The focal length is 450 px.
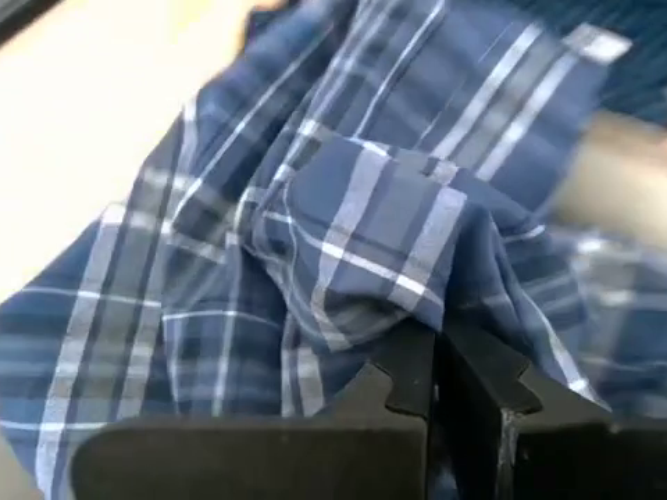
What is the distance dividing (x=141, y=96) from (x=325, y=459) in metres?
0.500

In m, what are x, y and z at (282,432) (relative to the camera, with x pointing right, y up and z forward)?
(-0.004, -0.014, 0.035)

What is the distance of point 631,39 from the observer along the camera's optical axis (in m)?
0.401

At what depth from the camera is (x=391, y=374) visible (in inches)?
2.77

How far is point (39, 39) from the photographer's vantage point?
50.2 centimetres

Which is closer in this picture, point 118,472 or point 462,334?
point 118,472

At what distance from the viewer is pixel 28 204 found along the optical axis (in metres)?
0.418

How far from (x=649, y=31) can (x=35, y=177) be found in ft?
1.915

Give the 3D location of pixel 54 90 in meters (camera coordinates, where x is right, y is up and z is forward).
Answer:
(-0.272, 0.156, 0.472)

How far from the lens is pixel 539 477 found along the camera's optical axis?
0.045 meters

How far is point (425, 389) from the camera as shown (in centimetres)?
6.6

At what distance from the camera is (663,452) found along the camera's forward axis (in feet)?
0.103

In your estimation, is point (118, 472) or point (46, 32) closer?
point (118, 472)

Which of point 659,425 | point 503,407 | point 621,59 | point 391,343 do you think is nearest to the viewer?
point 659,425

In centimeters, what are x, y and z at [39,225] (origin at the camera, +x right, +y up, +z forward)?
(-24.8, 2.1, 40.9)

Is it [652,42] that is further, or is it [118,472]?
[652,42]

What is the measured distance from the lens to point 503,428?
0.183ft

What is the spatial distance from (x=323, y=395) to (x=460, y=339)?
3.9cm

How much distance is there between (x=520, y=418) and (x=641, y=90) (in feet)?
1.422

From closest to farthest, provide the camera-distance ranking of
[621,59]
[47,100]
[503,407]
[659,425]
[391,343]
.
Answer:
[659,425] → [503,407] → [391,343] → [621,59] → [47,100]

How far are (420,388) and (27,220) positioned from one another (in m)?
0.443

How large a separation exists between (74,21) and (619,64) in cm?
55.8

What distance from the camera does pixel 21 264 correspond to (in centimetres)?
39.4
